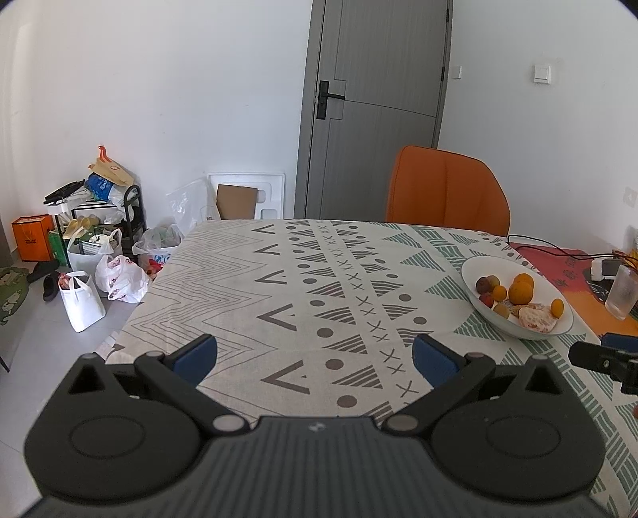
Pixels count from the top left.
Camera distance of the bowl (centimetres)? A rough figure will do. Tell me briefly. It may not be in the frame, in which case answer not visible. The bowl appears at a camera distance of 31 cm.
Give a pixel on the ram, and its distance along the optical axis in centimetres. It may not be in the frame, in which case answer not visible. not visible
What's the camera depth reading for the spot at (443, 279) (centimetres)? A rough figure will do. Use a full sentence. From the viewpoint of this photo, the spot at (443, 279) is 45 cm away.
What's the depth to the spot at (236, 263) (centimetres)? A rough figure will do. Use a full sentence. From the look of it, the spot at (236, 263) is 44 cm from the camera.
